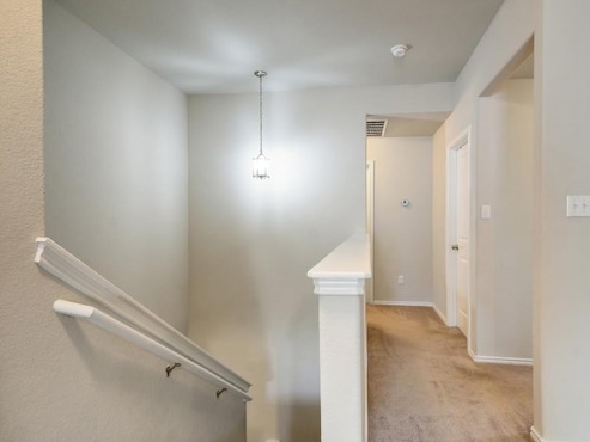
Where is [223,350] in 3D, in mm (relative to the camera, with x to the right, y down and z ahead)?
(-759, 1403, 3884)

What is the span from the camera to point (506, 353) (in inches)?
105

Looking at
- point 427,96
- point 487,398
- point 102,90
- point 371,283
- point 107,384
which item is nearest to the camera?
point 107,384

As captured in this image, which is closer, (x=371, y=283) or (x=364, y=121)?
(x=364, y=121)

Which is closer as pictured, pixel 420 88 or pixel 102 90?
pixel 102 90

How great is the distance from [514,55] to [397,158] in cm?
288

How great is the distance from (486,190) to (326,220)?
5.14 feet

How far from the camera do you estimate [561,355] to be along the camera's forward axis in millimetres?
1617

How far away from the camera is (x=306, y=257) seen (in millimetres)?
3768

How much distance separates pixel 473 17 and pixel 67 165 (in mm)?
2864

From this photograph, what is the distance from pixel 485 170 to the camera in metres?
2.77

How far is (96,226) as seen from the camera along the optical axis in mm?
2664

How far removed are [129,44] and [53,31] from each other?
62cm

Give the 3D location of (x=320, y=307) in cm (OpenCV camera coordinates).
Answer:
(8, 27, 108)

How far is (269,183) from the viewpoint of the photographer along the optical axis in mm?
3840

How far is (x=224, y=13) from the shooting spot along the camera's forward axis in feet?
7.97

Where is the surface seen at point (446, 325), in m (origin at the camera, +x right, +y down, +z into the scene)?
(1.68, 1.15, 3.76)

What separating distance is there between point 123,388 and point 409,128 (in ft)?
13.2

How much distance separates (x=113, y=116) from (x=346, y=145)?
6.89 feet

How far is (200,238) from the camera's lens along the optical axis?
399 centimetres

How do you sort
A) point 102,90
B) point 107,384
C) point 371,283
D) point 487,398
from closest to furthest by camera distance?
1. point 107,384
2. point 487,398
3. point 102,90
4. point 371,283

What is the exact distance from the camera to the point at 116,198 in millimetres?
2861

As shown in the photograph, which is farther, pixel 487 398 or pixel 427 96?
pixel 427 96
